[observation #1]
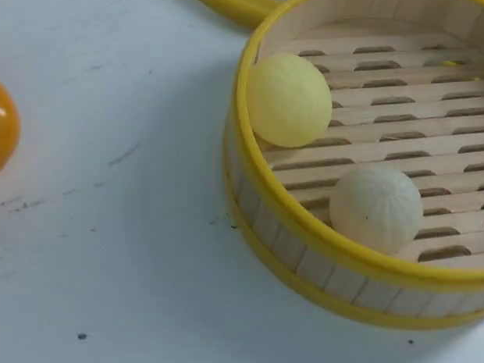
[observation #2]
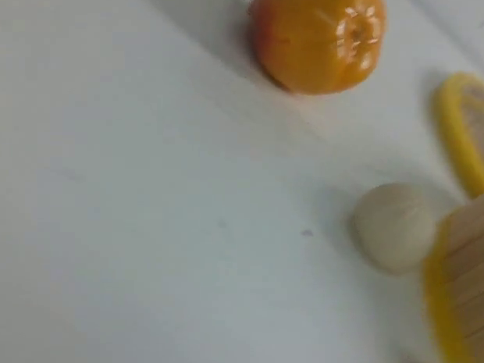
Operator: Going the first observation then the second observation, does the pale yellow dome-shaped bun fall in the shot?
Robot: Yes
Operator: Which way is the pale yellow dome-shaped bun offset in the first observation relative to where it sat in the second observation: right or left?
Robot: Left
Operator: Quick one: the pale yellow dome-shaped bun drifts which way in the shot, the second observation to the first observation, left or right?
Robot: Left
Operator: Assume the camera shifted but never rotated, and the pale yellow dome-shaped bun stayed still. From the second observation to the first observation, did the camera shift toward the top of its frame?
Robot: No
